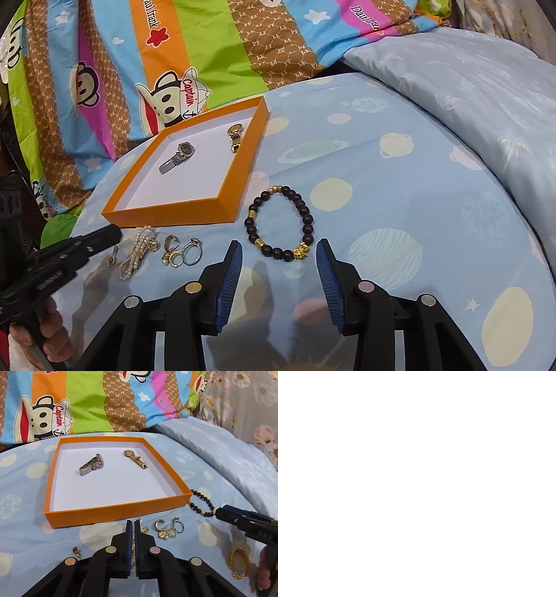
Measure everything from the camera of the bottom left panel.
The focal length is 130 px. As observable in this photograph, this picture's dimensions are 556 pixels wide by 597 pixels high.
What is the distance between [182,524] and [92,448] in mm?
246

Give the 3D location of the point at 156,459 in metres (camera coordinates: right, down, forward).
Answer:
(0.038, -0.053, 0.278)

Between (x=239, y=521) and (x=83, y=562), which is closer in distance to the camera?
(x=83, y=562)

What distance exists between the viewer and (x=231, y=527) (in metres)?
0.201

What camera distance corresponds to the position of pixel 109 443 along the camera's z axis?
301mm

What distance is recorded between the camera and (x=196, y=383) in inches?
29.51

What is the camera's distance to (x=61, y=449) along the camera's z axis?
254 millimetres

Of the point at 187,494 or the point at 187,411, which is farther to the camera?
the point at 187,411

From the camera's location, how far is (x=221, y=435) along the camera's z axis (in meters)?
0.742

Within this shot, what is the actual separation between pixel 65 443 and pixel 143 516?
0.764 feet

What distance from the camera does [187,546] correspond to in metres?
0.159

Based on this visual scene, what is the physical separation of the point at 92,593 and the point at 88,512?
10.5cm

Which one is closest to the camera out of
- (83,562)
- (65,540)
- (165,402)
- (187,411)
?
(83,562)

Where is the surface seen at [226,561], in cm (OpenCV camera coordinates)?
(13.7, 11.6, 14.6)

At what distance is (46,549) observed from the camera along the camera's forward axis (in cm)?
11.0

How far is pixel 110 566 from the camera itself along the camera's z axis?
64 mm

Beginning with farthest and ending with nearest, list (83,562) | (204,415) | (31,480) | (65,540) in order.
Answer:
(204,415)
(31,480)
(65,540)
(83,562)

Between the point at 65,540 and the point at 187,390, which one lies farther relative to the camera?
the point at 187,390

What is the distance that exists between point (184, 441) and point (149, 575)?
1.493 ft

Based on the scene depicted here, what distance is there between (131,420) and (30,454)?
36.5 centimetres

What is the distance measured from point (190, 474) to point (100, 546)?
25.7 cm

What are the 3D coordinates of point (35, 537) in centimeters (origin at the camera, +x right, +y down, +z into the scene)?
(-12.4, 6.4, 11.5)

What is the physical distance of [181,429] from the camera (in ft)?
1.631
